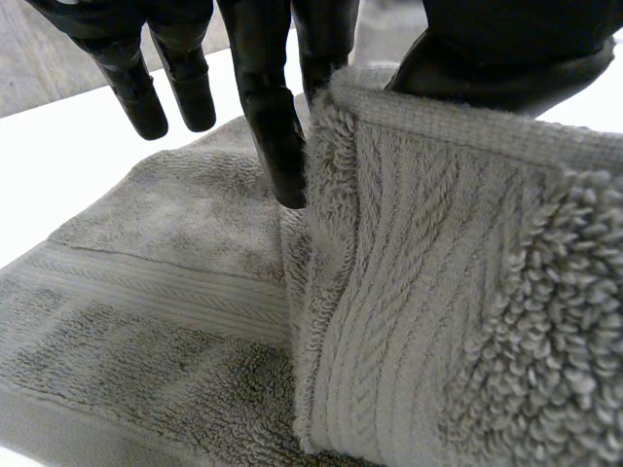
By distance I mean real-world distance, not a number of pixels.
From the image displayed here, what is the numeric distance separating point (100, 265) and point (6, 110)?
0.495 m

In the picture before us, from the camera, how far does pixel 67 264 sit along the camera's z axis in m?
0.227

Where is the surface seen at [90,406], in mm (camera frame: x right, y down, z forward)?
(-87, 66, 148)

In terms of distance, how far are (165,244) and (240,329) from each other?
3.55 inches

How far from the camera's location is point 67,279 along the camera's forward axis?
21.5 cm

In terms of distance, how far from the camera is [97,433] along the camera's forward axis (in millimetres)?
141

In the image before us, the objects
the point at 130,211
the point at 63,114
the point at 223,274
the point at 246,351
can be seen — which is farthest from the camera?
the point at 63,114

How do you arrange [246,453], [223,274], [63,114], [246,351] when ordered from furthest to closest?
[63,114]
[223,274]
[246,351]
[246,453]

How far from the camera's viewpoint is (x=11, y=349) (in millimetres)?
177

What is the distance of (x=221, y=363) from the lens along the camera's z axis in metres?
0.157

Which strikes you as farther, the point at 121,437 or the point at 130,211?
the point at 130,211

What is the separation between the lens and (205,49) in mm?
747

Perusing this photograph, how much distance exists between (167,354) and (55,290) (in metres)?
0.092

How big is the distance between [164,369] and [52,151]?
36.5cm

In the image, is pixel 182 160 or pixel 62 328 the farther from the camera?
pixel 182 160

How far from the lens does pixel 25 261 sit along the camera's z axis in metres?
0.233

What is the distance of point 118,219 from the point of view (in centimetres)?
26.0

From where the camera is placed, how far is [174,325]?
179 millimetres

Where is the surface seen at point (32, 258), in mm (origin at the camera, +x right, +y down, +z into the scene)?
(-174, 13, 235)

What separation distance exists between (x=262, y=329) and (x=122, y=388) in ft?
0.199

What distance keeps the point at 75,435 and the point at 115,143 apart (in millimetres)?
340

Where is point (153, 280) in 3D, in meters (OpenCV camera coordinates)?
(-0.087, 0.024, 0.209)

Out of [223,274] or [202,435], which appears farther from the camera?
[223,274]
